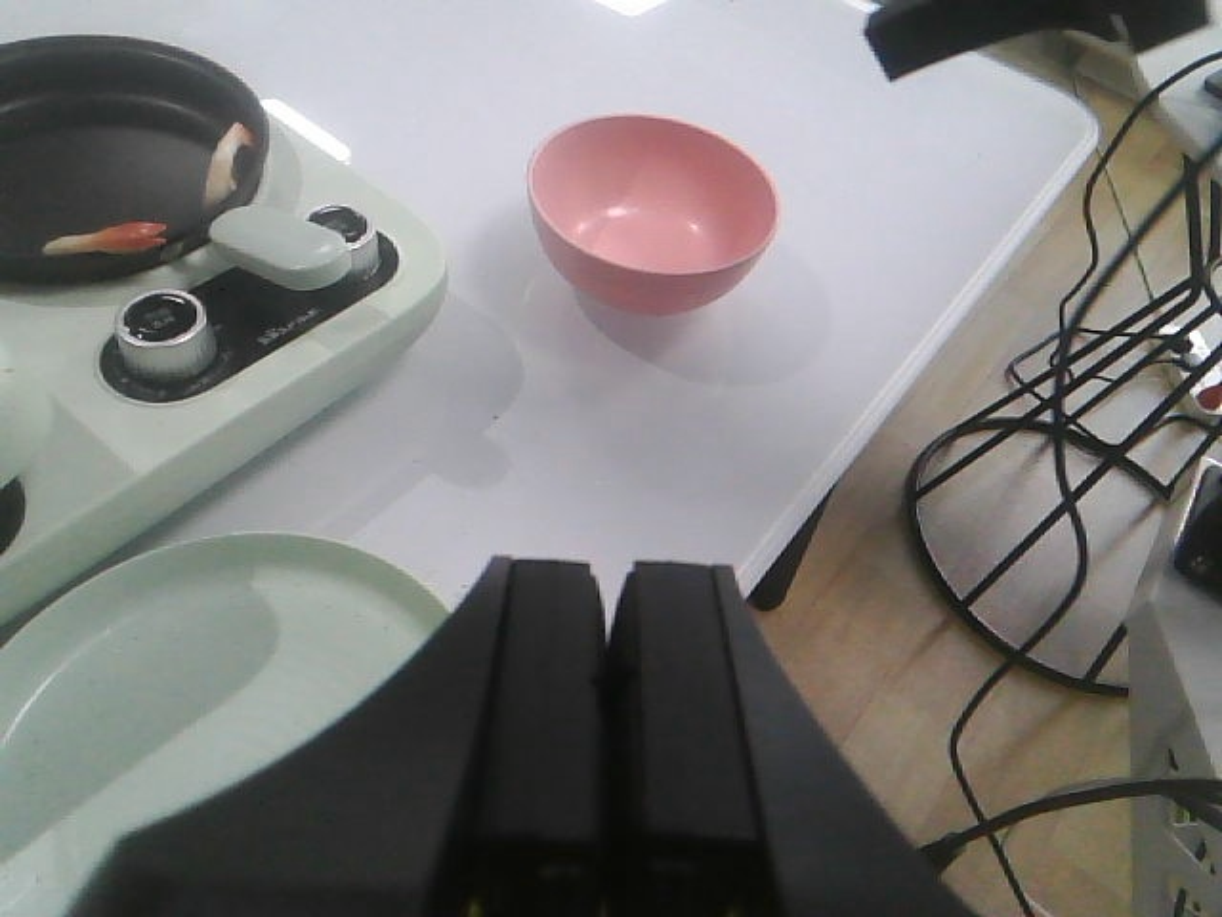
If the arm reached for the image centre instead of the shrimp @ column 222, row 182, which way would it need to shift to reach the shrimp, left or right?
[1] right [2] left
2
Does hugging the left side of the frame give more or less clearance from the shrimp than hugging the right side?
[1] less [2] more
1
